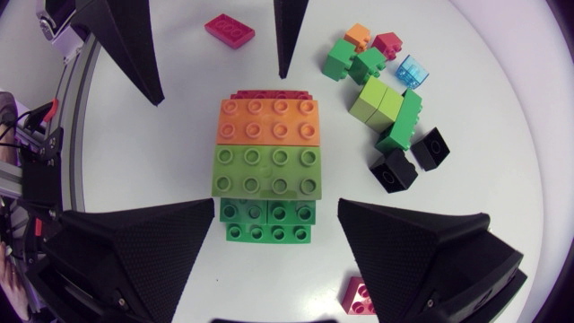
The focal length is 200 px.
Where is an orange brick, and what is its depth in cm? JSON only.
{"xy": [260, 121], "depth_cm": 12.2}
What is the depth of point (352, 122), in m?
0.186
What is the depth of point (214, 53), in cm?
21.0
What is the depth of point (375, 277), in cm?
6.5
